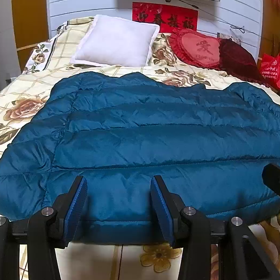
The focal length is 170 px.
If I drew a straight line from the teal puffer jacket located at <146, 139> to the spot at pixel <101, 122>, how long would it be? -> Roughly 6.4 cm.
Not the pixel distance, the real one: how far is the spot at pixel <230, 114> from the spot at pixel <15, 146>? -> Roughly 29.5 cm.
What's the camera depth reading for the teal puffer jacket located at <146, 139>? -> Roughly 17.5 cm.
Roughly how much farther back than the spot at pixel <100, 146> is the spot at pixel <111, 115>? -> Roughly 3.6 cm.
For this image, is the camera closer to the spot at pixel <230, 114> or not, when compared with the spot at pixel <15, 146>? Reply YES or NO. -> NO.
